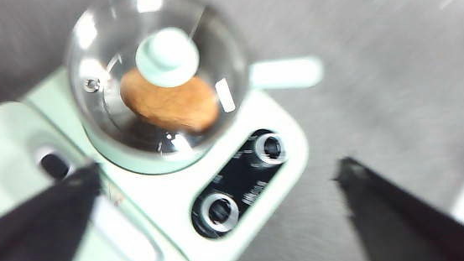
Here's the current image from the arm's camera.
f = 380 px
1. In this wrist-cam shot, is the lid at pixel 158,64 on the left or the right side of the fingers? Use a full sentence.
Measured against the claw, the lid at pixel 158,64 lies left.
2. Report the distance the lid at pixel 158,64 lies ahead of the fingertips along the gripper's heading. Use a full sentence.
The forward offset of the lid at pixel 158,64 from the gripper's fingertips along the gripper's axis is 0.170 metres.
